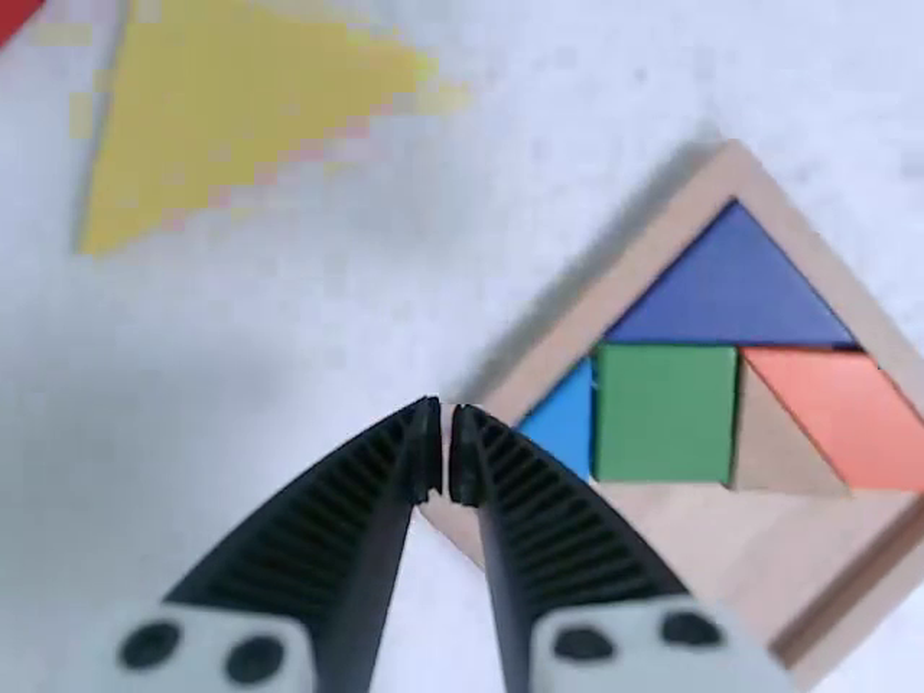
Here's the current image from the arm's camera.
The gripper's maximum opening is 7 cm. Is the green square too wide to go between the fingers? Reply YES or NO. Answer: NO
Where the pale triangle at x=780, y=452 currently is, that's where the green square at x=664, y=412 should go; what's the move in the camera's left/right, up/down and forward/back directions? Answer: Right 3.2 cm / down 1.1 cm / forward 0.7 cm
